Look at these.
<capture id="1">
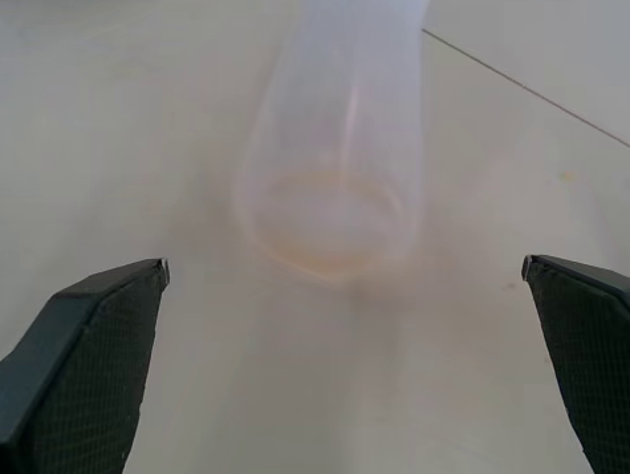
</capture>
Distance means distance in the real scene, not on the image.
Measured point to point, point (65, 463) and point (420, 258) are 183 millimetres apart.
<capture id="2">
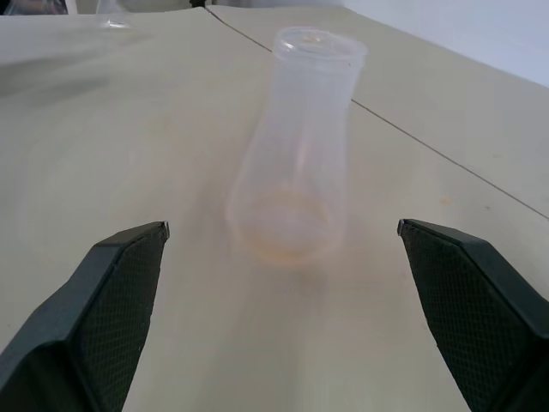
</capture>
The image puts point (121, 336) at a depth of 68 millimetres.
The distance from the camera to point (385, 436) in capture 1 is 169 millimetres.
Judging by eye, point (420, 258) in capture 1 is 228 millimetres from the camera.
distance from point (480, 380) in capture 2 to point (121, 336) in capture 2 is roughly 72 millimetres
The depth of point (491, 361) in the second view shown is 63 millimetres.
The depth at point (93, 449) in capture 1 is 69 millimetres.
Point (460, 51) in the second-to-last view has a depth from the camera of 362 millimetres.
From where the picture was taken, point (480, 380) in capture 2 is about 65 millimetres away.
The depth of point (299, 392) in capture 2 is 153 millimetres.
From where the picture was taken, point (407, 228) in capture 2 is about 97 millimetres away.
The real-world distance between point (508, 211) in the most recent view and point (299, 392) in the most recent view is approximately 239 millimetres.
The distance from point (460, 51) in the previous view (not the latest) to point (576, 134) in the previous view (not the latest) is 100 millimetres.
